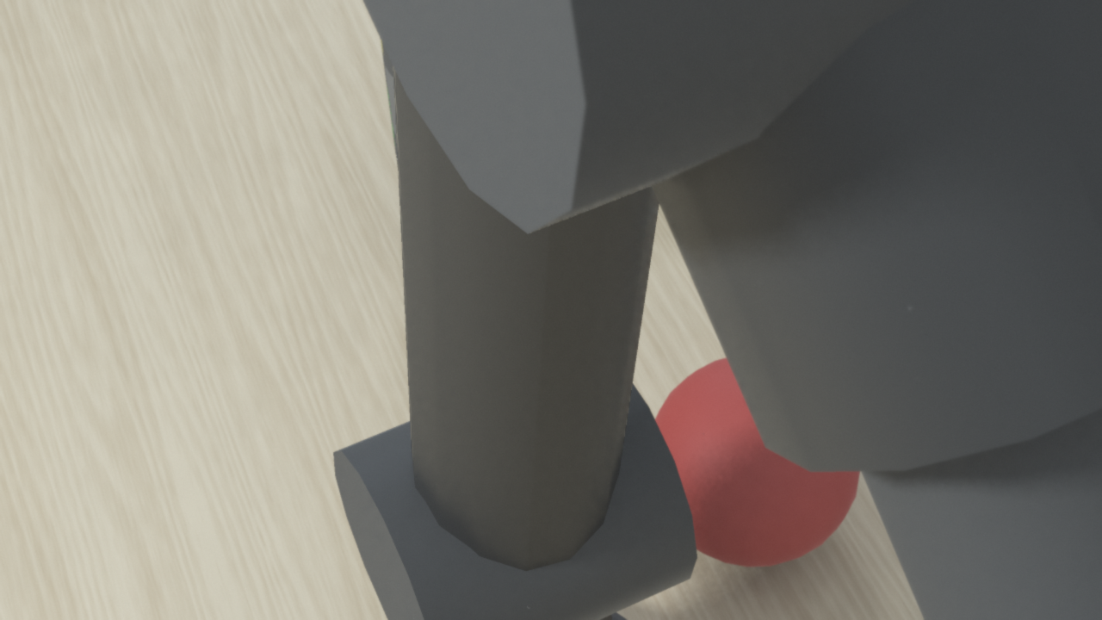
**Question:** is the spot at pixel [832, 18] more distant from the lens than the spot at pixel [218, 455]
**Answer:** Nope.

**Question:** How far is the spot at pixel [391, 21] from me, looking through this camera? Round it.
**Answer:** 22 cm.

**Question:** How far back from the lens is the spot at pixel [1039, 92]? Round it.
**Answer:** 18 cm.

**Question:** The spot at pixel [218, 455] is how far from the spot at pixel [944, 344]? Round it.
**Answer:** 63 cm.

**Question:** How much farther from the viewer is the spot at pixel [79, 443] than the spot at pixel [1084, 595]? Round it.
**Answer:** 59 cm.

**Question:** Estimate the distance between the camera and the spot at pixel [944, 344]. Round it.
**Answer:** 19 cm.

